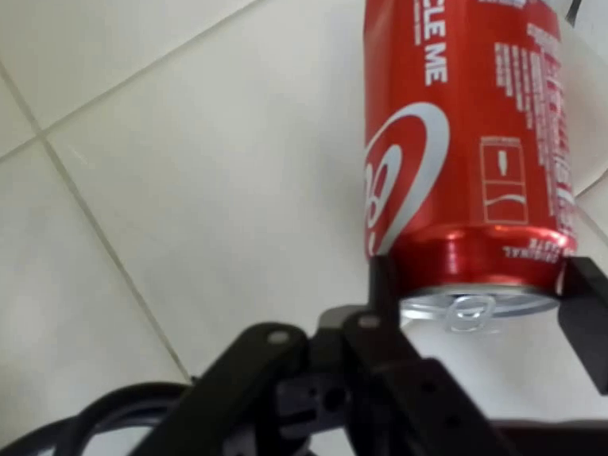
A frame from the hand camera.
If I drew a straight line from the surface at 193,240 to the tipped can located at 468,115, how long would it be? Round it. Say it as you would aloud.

five inches

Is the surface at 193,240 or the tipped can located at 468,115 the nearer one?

the tipped can located at 468,115

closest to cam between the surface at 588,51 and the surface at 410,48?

the surface at 410,48

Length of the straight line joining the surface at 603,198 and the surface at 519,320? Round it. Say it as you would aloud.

two inches

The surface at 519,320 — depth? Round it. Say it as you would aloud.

eight inches

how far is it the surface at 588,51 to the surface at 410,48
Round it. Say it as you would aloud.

four inches

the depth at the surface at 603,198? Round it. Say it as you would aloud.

eight inches

